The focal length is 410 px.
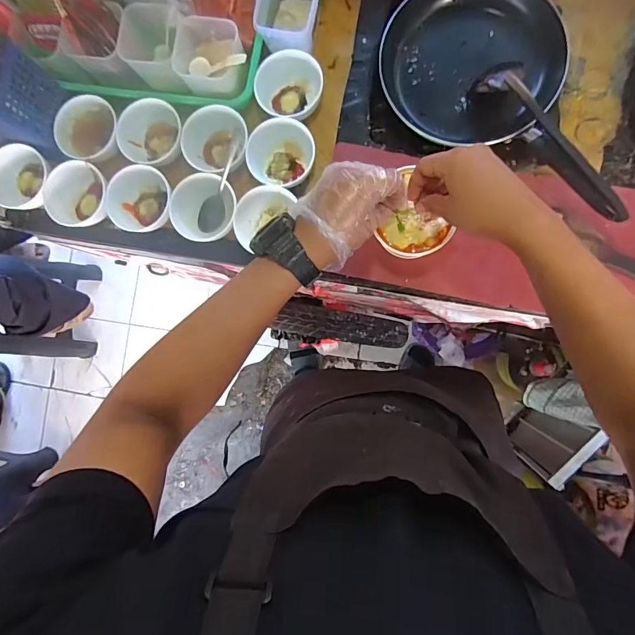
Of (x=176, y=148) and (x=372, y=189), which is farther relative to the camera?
(x=176, y=148)

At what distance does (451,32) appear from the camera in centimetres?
55.8

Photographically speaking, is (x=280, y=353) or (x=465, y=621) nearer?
(x=465, y=621)

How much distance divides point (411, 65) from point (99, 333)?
4.748 feet

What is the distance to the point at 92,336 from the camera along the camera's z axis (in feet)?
5.080

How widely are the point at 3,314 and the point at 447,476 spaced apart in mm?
1144

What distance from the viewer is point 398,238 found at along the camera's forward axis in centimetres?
50.6

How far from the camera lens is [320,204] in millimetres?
411

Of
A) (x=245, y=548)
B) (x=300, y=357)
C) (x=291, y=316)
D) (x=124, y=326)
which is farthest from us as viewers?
(x=124, y=326)

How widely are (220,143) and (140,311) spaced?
1135 mm

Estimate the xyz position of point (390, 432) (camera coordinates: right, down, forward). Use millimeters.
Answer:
(63, 97, 350)

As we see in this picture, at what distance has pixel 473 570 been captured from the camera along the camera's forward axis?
0.676 feet

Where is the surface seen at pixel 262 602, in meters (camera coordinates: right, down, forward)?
(-0.026, 0.136, 0.199)

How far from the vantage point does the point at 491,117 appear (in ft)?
1.805

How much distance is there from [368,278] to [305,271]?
6.89 inches

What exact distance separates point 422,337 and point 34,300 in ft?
3.419

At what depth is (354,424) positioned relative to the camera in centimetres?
37.6

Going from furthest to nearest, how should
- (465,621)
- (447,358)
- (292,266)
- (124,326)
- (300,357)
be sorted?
(124,326), (300,357), (447,358), (292,266), (465,621)

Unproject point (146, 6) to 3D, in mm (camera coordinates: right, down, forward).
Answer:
(-238, -436, 573)

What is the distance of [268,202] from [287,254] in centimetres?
20.3

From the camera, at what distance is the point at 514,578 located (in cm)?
20.8

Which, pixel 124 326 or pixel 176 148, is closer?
pixel 176 148

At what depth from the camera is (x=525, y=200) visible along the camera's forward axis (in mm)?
354
